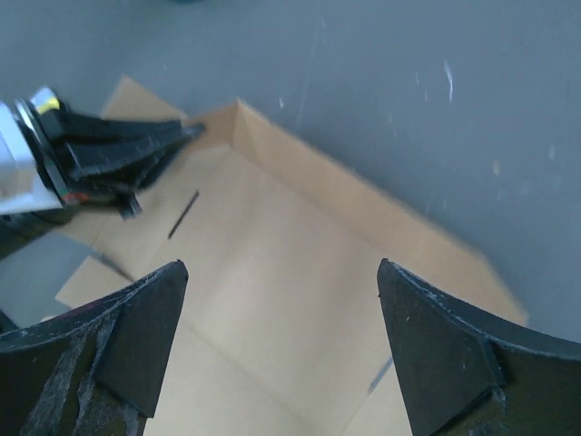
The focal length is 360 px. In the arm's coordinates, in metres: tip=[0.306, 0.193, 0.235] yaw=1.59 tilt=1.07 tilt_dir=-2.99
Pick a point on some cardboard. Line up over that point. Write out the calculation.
Cardboard: pixel (283, 238)
Where the gripper would land: (333, 279)
Gap right in the picture ≈ -0.052 m
Gap up in the picture ≈ 0.044 m
Picture right, in the arm's axes = (cos(yaw), sin(yaw)) = (cos(1.59), sin(1.59)) = (-0.019, 1.000)
Picture up, in the arm's axes = (-sin(yaw), cos(yaw)) = (-1.000, -0.019)
Move = gap right × picture right + gap up × picture up = -0.052 × (-0.019, 1.000) + 0.044 × (-1.000, -0.019) = (-0.043, -0.053) m
New position = tip + move = (0.306, 0.193) + (-0.043, -0.053) = (0.263, 0.140) m
Distance to move = √((-0.043)² + (-0.053)²) = 0.068 m
Lined up already (within 0.02 m)? 0.068 ≥ 0.02, so no
